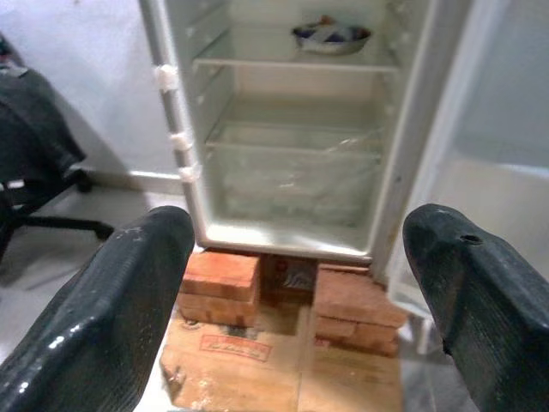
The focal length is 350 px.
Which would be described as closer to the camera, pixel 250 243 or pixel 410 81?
pixel 410 81

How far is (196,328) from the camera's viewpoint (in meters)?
0.895

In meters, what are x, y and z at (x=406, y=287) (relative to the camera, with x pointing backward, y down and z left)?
(-0.619, 0.145, -0.229)

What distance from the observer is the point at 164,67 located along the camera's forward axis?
552mm

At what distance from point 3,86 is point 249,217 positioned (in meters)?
0.669

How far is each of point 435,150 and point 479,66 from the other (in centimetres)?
12.1

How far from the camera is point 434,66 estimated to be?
1.454ft

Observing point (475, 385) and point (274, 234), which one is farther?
point (274, 234)

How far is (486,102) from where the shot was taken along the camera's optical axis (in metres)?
0.417

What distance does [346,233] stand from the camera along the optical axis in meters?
0.835

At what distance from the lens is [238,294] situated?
31.62 inches

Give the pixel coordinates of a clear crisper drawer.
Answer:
(292, 176)

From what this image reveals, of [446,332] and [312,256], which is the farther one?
[312,256]

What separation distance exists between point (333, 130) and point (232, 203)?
299 mm

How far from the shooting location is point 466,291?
72 mm

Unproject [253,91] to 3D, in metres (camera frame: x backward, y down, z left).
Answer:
(-0.902, -0.298, 0.063)

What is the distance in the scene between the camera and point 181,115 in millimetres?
612

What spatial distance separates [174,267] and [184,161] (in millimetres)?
615
